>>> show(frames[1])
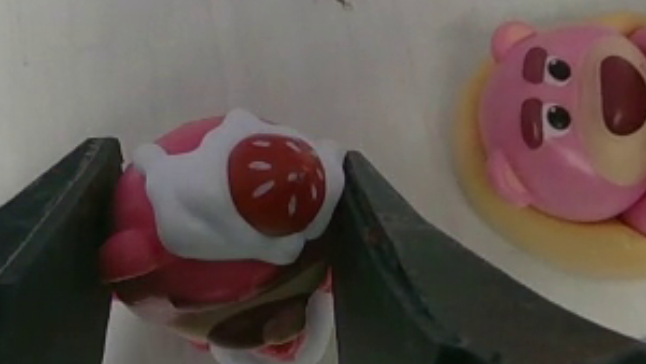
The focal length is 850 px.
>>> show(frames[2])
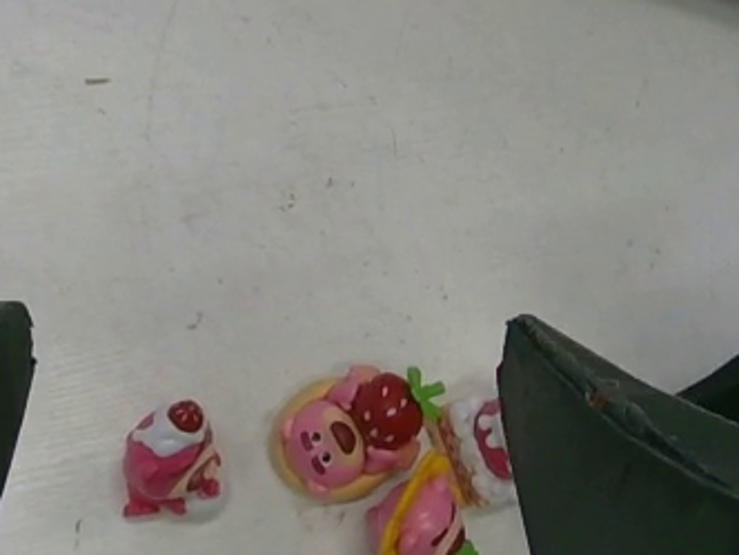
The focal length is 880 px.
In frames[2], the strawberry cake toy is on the left.
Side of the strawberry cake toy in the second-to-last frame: left.
